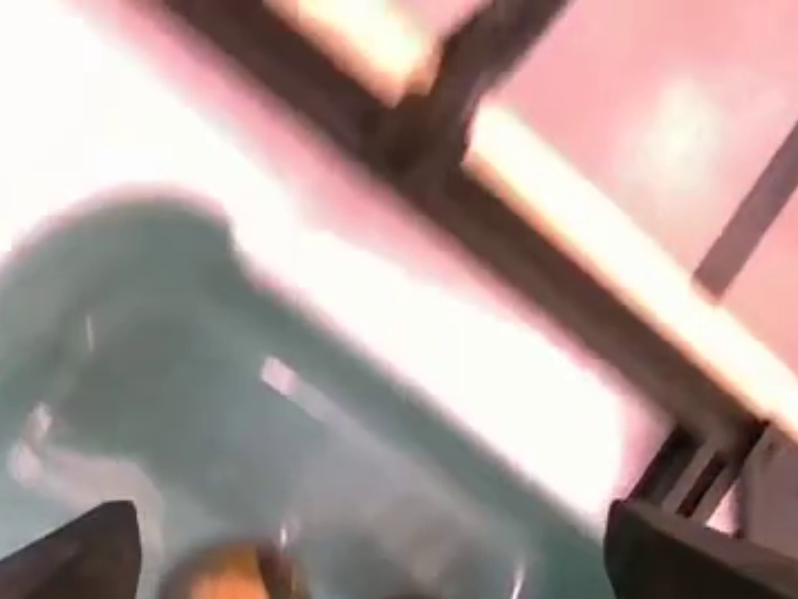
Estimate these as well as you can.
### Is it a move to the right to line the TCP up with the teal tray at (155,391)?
No

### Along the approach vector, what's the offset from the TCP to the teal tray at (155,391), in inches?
4.4

